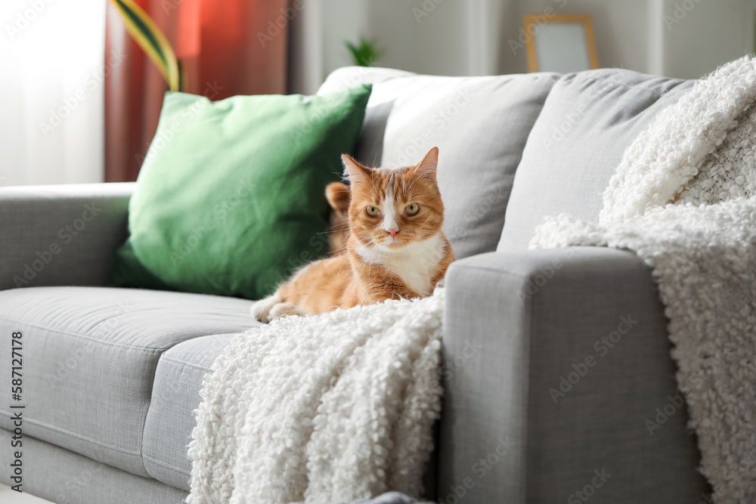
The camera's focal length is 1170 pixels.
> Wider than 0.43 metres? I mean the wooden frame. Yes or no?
No.
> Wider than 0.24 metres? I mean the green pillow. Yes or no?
Yes.
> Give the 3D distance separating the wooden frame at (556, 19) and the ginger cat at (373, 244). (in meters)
Approx. 2.45 metres.
